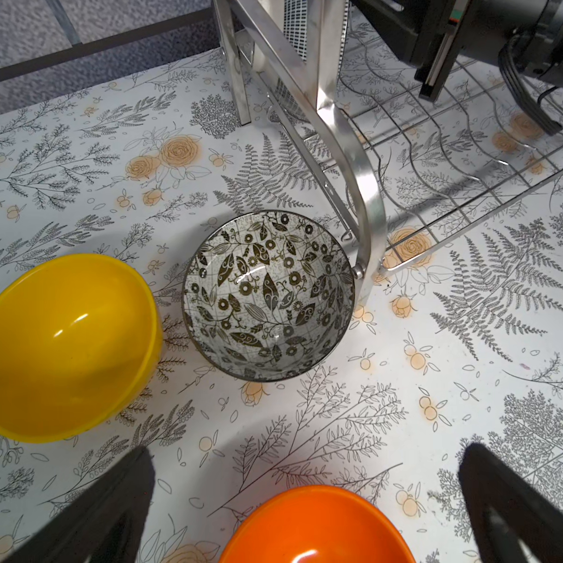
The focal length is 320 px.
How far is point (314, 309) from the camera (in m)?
0.254
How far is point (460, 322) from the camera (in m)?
0.273
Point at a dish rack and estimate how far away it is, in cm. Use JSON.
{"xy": [419, 169], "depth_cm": 33.6}
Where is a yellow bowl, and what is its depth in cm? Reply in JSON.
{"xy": [65, 346], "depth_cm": 23.5}
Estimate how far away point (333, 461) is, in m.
0.230
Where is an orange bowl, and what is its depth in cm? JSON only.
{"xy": [315, 524], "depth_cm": 19.4}
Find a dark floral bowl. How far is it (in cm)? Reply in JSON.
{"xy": [269, 290], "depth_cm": 26.7}
